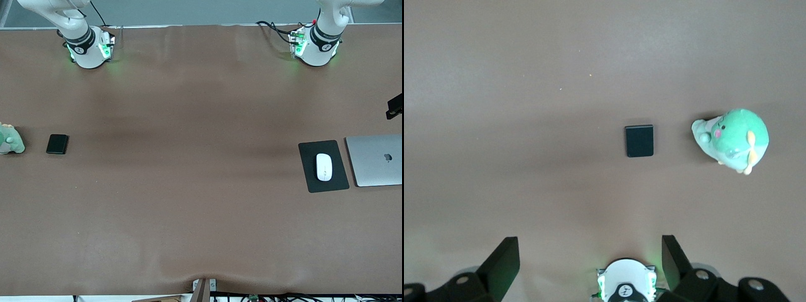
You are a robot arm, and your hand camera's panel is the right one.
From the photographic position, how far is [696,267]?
76.9 cm

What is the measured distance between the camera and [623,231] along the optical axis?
739 millimetres

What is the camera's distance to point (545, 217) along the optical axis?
737 millimetres

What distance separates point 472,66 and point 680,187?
25.17 inches

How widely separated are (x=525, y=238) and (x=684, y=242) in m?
0.493

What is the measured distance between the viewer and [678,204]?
70.2 centimetres

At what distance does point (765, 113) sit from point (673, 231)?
41.1 cm

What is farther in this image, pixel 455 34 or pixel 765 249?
pixel 765 249

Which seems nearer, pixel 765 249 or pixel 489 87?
pixel 489 87

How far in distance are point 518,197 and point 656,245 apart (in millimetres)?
445

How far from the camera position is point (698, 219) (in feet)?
2.345

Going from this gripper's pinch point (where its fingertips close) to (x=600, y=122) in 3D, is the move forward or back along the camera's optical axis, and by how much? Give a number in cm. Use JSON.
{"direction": "forward", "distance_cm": 47.6}

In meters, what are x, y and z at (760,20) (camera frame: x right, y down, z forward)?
(0.351, -0.297, 0.547)

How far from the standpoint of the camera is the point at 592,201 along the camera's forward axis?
0.712 metres

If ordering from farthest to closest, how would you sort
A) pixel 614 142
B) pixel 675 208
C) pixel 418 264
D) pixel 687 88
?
pixel 418 264
pixel 675 208
pixel 614 142
pixel 687 88

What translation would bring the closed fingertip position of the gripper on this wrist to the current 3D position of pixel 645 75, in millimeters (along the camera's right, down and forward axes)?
(105, -247, 434)

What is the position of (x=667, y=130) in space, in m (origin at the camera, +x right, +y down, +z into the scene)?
(0.160, -0.056, 0.637)

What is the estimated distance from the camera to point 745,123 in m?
0.458

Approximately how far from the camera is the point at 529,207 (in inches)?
28.68

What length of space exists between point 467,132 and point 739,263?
2.951ft

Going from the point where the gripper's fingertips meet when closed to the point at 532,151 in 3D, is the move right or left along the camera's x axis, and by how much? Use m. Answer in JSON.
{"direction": "left", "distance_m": 0.194}

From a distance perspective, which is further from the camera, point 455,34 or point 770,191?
point 770,191

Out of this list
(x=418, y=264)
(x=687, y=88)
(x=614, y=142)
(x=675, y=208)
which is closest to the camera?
(x=687, y=88)

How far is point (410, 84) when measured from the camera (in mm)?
632

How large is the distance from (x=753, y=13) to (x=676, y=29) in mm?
171

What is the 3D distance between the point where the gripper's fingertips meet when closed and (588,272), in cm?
71.6

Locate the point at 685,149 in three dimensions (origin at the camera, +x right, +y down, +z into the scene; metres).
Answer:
(0.212, -0.007, 0.650)
